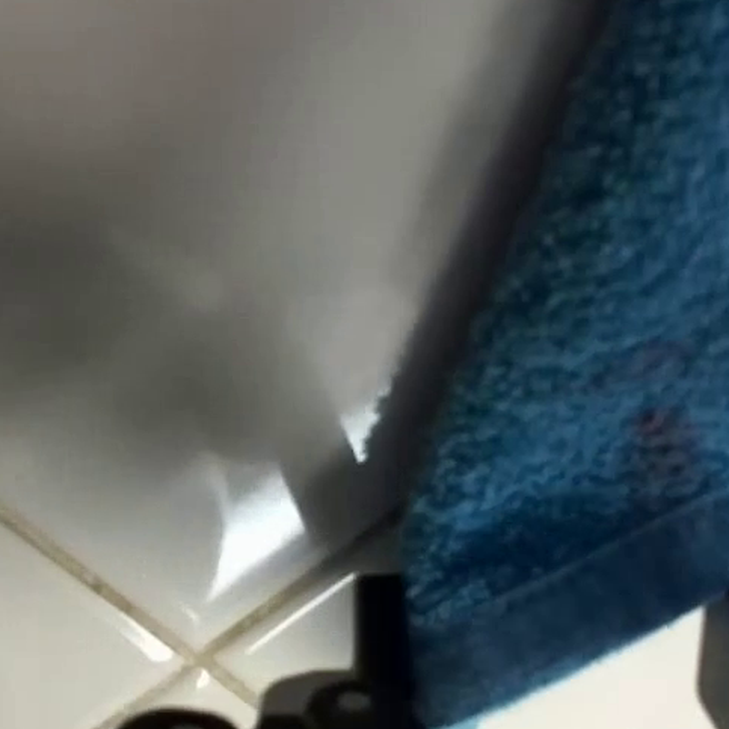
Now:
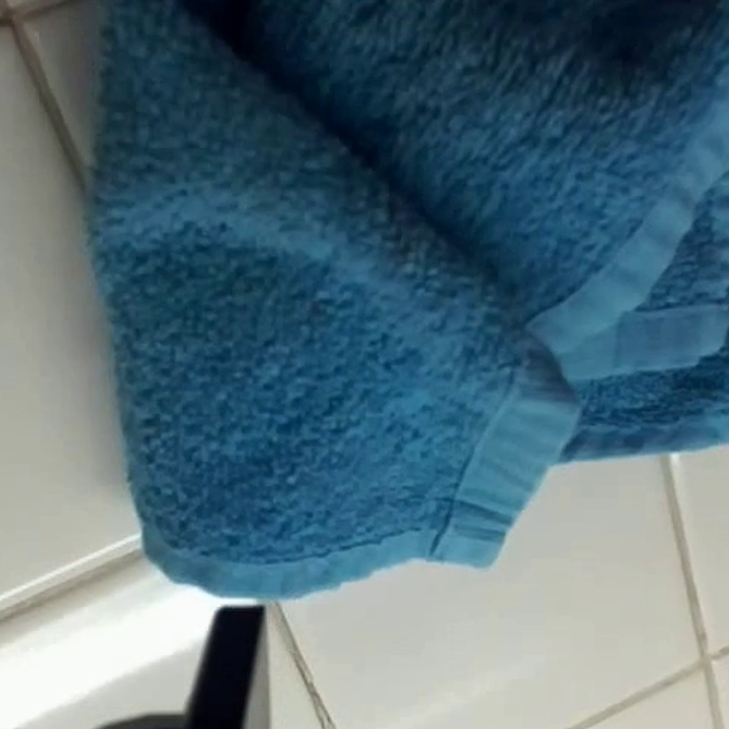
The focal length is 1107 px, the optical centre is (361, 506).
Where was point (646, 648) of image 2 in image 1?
out of view
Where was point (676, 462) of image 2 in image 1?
out of view
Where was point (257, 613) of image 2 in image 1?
on the gripper
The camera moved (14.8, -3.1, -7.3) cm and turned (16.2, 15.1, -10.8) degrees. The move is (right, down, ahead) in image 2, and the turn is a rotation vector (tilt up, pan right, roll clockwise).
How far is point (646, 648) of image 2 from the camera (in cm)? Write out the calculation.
Match in image 1: out of view, so can't triangulate
Depth ≈ 32.2 cm
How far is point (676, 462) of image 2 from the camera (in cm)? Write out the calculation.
Match in image 1: out of view, so can't triangulate
Depth ≈ 29.7 cm
